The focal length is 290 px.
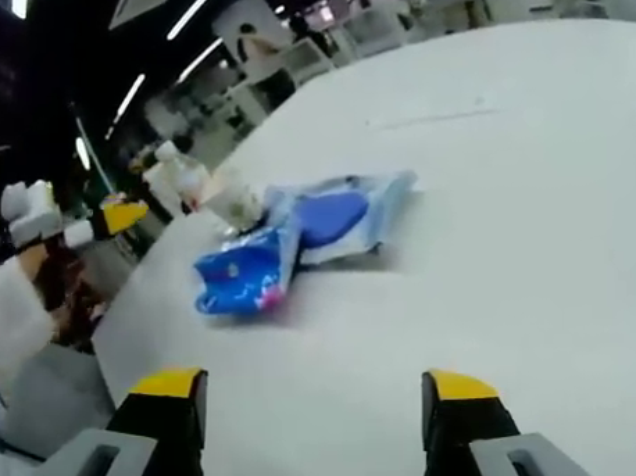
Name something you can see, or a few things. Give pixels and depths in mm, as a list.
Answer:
- blue packets (293, 243): 287 mm
- bottle (175, 182): 398 mm

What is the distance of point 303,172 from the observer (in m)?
0.48

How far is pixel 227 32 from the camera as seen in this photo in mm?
3513

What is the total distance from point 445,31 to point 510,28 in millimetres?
2218

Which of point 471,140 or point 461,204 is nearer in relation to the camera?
point 461,204

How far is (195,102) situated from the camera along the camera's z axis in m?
4.16

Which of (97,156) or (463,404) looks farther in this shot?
(97,156)

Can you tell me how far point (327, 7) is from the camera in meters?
2.70

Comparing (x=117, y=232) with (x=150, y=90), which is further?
(x=150, y=90)

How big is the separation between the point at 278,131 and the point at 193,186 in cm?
41.5

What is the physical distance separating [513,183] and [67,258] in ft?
1.56

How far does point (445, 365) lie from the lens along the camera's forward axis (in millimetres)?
168

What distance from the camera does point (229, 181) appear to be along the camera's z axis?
0.38m

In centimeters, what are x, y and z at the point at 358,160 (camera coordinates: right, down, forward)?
(5.9, -11.1, 40.9)

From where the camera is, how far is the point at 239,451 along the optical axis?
0.19m

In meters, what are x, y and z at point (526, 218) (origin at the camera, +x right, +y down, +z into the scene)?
(0.176, -0.016, 0.202)

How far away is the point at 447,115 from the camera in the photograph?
1.223ft

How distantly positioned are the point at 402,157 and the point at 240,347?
0.29 m
